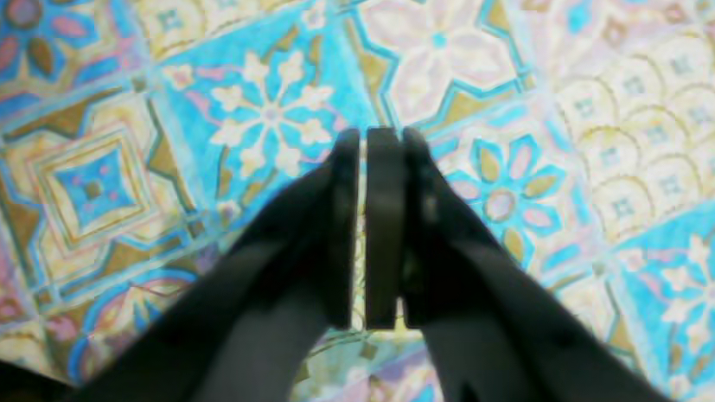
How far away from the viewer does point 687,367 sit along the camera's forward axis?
0.243 m

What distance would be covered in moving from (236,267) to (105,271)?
0.190 meters

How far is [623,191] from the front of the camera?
24.0 centimetres

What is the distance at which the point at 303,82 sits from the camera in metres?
0.235

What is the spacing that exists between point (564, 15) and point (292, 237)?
0.723 ft

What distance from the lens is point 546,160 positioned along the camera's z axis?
0.238 m

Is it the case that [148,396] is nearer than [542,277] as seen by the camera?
Yes

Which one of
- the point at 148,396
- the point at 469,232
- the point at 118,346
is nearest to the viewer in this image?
the point at 148,396

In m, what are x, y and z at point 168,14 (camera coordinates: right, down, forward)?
(-0.093, -0.093, 0.233)

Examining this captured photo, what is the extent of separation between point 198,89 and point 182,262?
0.086m

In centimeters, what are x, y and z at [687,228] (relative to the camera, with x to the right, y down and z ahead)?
(17.6, 1.5, 24.1)

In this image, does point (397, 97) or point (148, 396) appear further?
point (397, 97)

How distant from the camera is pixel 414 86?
0.774ft

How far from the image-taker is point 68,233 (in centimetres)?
23.4

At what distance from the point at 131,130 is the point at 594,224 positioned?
0.784ft

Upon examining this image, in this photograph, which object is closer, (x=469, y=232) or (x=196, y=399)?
(x=196, y=399)

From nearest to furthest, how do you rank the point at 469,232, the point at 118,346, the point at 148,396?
the point at 148,396
the point at 469,232
the point at 118,346

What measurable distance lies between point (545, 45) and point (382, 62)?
8.6 centimetres

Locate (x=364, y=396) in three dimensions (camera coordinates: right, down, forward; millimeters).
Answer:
(4, 98, 238)

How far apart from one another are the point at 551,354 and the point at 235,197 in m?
0.196

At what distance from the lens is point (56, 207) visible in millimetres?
234

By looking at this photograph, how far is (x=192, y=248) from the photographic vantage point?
23.5cm

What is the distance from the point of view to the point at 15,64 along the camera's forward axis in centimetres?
23.3
